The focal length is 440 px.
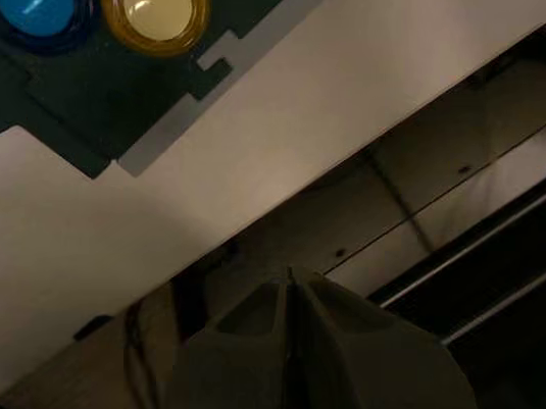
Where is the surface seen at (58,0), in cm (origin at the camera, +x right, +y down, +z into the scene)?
(-6.5, -6.2, 13.1)

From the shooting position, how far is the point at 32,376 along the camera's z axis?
0.990 feet

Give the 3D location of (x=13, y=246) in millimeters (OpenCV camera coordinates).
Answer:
(-151, 25, 253)

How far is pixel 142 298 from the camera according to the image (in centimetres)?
29.8

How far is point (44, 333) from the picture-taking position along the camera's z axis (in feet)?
0.94

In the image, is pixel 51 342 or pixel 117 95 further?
pixel 51 342

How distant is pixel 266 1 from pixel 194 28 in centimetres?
2.7

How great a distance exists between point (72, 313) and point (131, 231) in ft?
0.24

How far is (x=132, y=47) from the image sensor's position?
0.14 meters

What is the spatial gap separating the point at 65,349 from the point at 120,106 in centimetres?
21.7

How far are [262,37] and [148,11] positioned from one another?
0.131 ft

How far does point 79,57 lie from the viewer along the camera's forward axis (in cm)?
14.2

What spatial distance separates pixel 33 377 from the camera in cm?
30.3

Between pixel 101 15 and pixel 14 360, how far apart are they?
10.09 inches

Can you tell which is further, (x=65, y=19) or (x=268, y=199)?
(x=268, y=199)

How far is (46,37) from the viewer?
0.13m

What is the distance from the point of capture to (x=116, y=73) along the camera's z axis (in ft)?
0.48

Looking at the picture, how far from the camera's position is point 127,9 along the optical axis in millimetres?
136

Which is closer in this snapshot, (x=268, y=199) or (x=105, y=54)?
(x=105, y=54)

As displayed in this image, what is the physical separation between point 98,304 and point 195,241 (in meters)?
0.08

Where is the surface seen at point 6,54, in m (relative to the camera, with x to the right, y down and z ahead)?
(-0.084, -0.047, 0.135)
